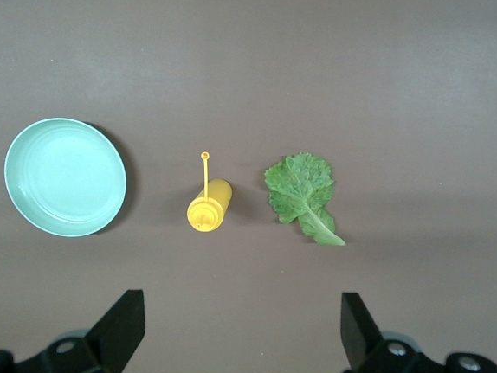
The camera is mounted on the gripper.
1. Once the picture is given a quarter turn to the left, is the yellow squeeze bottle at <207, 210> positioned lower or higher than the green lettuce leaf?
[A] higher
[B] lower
B
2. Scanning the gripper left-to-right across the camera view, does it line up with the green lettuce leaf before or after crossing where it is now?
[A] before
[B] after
B
